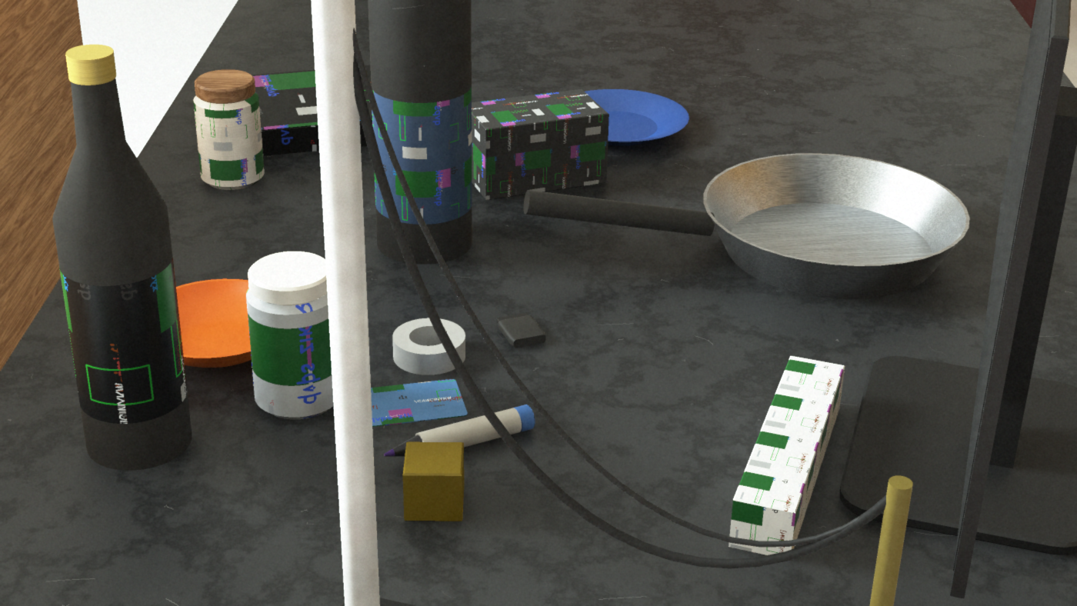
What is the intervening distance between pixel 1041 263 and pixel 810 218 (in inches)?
18.12

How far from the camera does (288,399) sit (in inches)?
45.88

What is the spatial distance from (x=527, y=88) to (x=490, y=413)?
1.006 metres

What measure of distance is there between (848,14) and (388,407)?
110.4 centimetres

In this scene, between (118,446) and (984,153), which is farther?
(984,153)

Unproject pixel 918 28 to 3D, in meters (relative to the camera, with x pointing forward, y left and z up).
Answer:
(2.008, -0.488, 0.354)

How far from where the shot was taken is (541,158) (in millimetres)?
1530

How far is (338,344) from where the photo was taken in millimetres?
838

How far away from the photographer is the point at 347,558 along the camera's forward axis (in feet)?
2.984

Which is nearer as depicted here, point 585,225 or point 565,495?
point 565,495

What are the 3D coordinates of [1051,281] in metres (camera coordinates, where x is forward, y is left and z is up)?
(1.398, -0.459, 0.019)

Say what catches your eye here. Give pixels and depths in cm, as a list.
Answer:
- bottle [118,284]: 104.8 cm

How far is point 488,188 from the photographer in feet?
4.997

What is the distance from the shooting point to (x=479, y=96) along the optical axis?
1.772 meters

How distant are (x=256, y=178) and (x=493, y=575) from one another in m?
0.653

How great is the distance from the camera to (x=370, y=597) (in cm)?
92.3

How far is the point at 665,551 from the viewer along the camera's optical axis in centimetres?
84.9

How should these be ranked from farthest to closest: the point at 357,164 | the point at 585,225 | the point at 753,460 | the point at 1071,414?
1. the point at 585,225
2. the point at 1071,414
3. the point at 753,460
4. the point at 357,164
